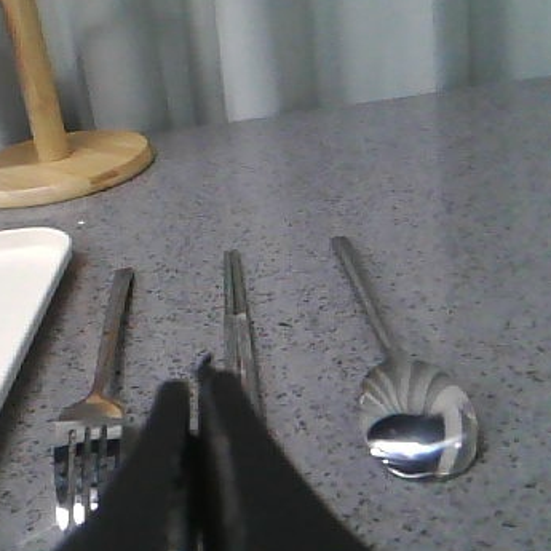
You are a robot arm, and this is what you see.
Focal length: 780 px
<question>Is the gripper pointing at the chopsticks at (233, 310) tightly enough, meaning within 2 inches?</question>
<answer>No</answer>
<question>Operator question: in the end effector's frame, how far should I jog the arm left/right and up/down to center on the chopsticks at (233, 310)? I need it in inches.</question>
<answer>right by 1, down by 4</answer>
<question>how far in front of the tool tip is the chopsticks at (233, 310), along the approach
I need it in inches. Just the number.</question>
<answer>9</answer>
